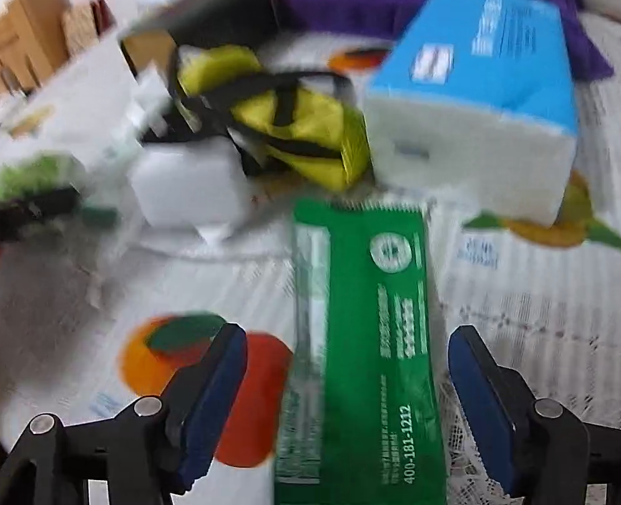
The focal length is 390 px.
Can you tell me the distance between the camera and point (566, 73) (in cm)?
12.7

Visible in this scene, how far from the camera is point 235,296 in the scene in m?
0.162

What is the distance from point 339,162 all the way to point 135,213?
107mm

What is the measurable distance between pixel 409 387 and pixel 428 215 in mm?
80

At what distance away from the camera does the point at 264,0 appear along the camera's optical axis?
0.910 ft

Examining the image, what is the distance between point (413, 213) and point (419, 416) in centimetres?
8.7

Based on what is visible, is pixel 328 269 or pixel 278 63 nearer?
pixel 328 269

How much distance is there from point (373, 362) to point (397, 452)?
0.032 meters

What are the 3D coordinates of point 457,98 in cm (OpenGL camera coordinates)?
(5.4, 5.7, -12.7)

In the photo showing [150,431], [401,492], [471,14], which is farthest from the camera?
[471,14]

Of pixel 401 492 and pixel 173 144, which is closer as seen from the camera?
pixel 401 492

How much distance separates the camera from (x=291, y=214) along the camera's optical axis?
0.182m

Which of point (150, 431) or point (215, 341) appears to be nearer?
point (150, 431)

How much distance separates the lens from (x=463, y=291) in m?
0.142

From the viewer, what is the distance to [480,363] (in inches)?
3.45

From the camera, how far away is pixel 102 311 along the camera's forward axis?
0.562 feet

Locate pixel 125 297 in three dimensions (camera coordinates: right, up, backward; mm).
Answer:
(-92, -23, -173)

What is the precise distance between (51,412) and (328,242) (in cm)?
15.7

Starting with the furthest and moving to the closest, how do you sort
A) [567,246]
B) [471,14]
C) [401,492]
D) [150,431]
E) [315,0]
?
[315,0], [471,14], [567,246], [401,492], [150,431]

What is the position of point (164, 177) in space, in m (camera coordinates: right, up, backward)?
(-0.062, 0.030, -0.150)

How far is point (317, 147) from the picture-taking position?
0.519 ft

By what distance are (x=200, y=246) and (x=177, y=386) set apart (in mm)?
99

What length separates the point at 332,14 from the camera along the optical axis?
27.7cm
